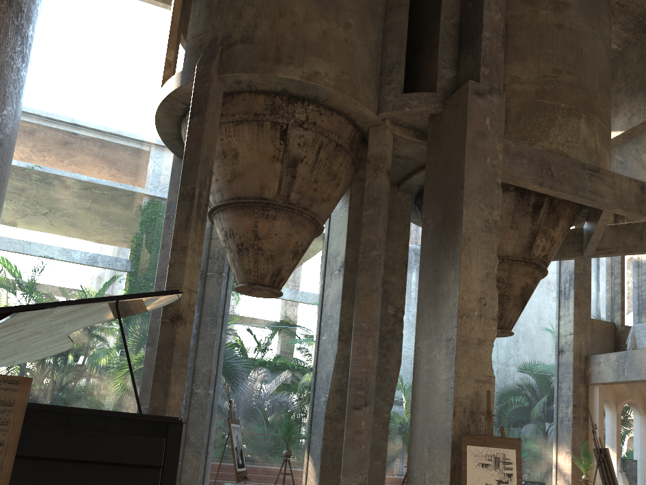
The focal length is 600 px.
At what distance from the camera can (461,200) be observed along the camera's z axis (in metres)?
8.40

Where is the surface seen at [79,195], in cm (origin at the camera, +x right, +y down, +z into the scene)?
(-1844, -352, 4624)

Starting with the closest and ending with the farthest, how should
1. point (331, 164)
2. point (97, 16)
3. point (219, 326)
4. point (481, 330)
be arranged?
point (481, 330) → point (331, 164) → point (219, 326) → point (97, 16)

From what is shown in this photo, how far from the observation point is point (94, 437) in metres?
1.25

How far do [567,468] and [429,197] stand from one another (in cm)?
901

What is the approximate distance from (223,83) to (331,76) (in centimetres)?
159

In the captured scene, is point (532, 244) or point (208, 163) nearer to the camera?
point (208, 163)

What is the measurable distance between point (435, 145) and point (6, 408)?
8785 millimetres

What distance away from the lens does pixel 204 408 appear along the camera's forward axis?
11.6 metres

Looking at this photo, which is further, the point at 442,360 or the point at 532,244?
the point at 532,244

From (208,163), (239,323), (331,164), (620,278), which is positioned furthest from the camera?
(239,323)

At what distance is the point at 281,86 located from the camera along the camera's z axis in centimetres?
925

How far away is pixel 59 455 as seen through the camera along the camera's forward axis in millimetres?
1210

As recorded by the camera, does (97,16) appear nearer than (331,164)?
No

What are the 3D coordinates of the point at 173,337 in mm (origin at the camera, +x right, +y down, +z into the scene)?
(-1962, 1243, 7786)

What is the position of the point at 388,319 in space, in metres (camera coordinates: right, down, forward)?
(1.26, 1.46, 11.43)

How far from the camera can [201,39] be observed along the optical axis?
9.52 metres

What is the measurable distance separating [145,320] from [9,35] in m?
38.3

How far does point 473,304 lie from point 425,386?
52.1 inches

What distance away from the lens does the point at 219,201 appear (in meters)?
9.89

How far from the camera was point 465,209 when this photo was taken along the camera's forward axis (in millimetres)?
8329

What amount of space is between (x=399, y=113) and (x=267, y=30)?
7.54 ft

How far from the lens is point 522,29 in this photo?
37.2ft
